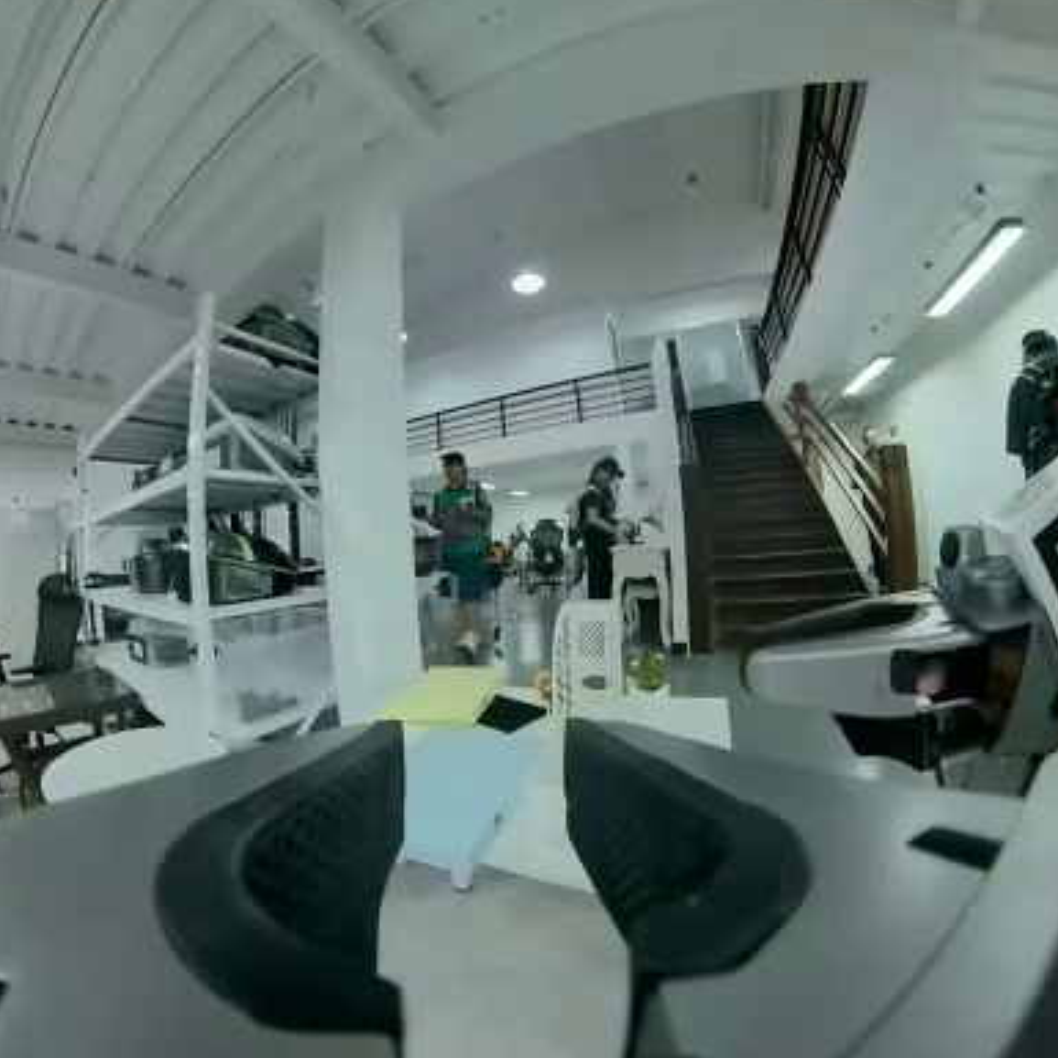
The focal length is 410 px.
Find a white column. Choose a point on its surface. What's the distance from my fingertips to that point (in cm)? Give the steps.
Where the fingertips would meet: at (508, 706), depth ≈ 11.0 cm
White column: at (366, 485), depth ≈ 136.6 cm
Forward = object depth - fingertip depth = 136.6 - 11.0 = 125.6 cm
Right of the fingertips ≈ -38.7 cm
Down from the fingertips ≈ -15.7 cm
Distance = √(forward² + right² + down²) = √(125.6² + (-38.7)² + (-15.7)²) = 132.4 cm
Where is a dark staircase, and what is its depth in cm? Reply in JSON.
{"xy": [781, 561], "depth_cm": 290.8}
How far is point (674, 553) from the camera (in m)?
2.733
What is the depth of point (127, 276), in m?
1.813
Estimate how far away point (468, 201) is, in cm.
491.7
